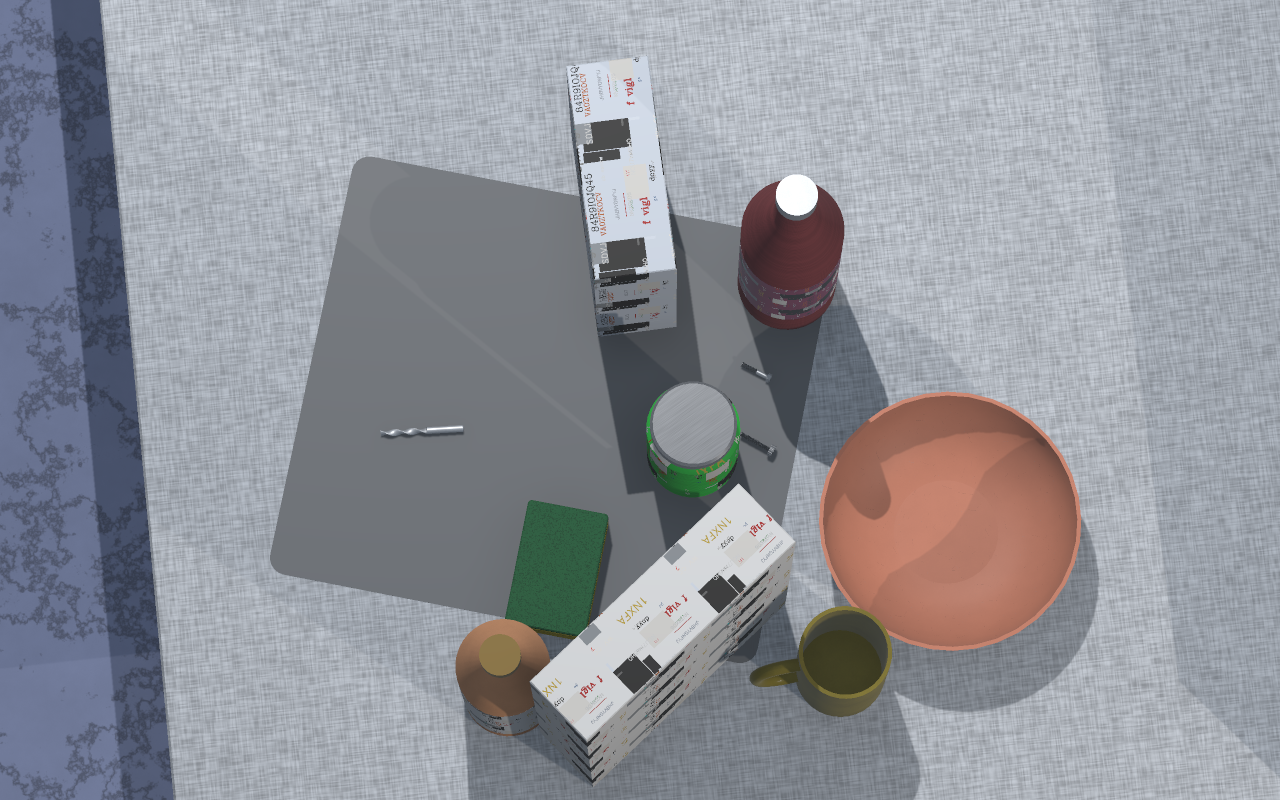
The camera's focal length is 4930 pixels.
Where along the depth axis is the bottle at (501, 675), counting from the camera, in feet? Approximately 11.6ft
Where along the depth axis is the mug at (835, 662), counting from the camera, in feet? Approximately 12.3ft
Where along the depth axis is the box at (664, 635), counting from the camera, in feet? Approximately 11.3ft
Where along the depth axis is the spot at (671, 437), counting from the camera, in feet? Approximately 12.0ft
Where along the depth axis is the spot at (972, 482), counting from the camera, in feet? Approximately 12.4ft
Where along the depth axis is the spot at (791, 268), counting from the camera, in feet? Approximately 11.8ft
